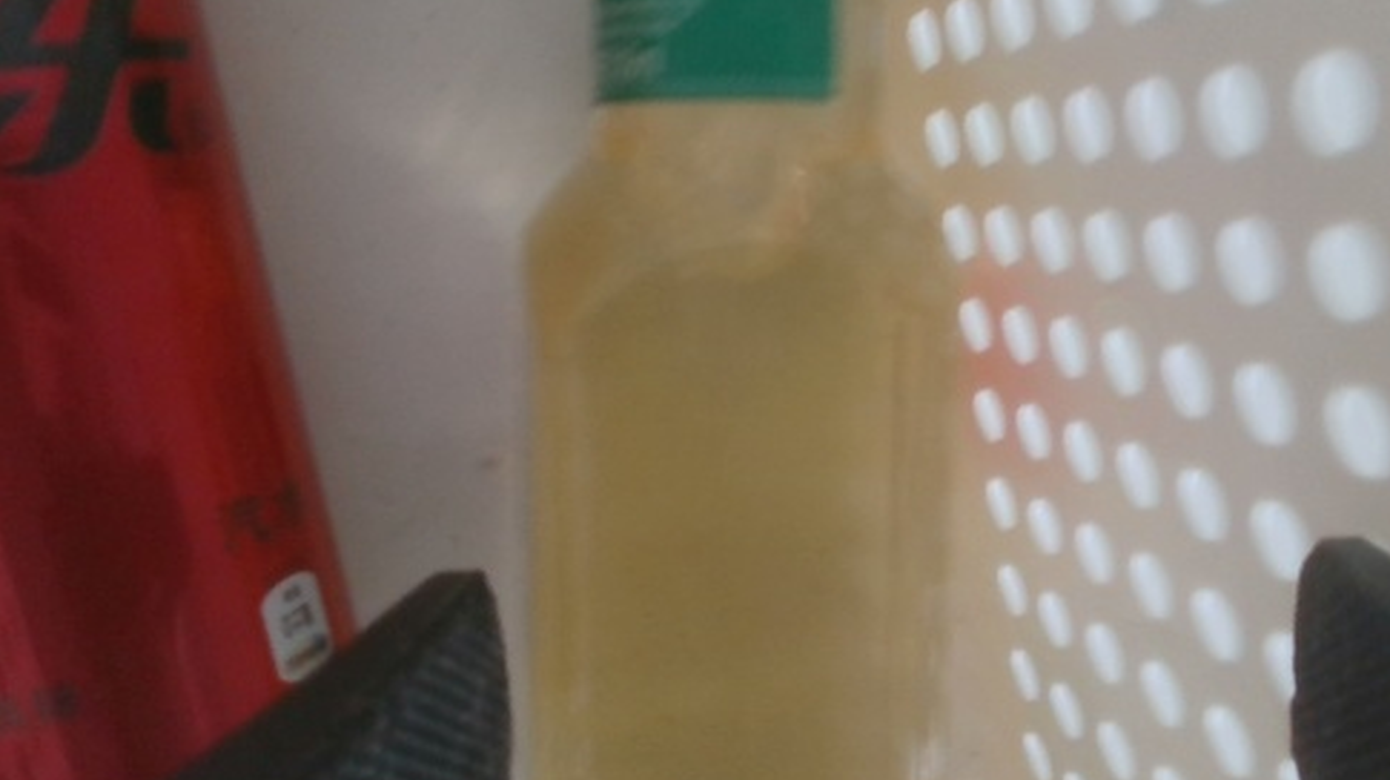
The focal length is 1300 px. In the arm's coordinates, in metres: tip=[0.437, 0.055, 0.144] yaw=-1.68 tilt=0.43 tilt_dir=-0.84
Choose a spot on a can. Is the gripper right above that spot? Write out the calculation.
Can: pixel (93, 325)
Spot straight below the gripper: (821, 581)
Gap right in the picture ≈ -0.077 m
Gap up in the picture ≈ 0.033 m
Picture right, in the arm's axes = (cos(yaw), sin(yaw)) = (cos(-1.68), sin(-1.68)) = (-0.109, -0.994)
Picture up, in the arm's axes = (-sin(yaw), cos(yaw)) = (0.994, -0.109)
Move = gap right * picture right + gap up * picture up = -0.077 * (-0.109, -0.994) + 0.033 * (0.994, -0.109) = (0.041, 0.073) m
Goal = tip + move = (0.437, 0.055) + (0.041, 0.073) = (0.478, 0.128) m
Length of the move = sqrt(0.041^2 + 0.073^2) = 0.084 m
Lined up (within 0.02 m)? 0.084 >= 0.02, so no
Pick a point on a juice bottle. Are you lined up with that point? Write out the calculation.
Juice bottle: pixel (726, 385)
Spot straight below the gripper: (821, 581)
Gap right in the picture ≈ -0.010 m
Gap up in the picture ≈ 0.023 m
Picture right, in the arm's axes = (cos(yaw), sin(yaw)) = (cos(-1.68), sin(-1.68)) = (-0.109, -0.994)
Picture up, in the arm's axes = (-sin(yaw), cos(yaw)) = (0.994, -0.109)
Move = gap right * picture right + gap up * picture up = -0.010 * (-0.109, -0.994) + 0.023 * (0.994, -0.109) = (0.024, 0.007) m
Goal = tip + move = (0.437, 0.055) + (0.024, 0.007) = (0.461, 0.062) m
Length of the move = sqrt(0.024^2 + 0.007^2) = 0.025 m
Lined up (within 0.02 m)? 0.025 >= 0.02, so no
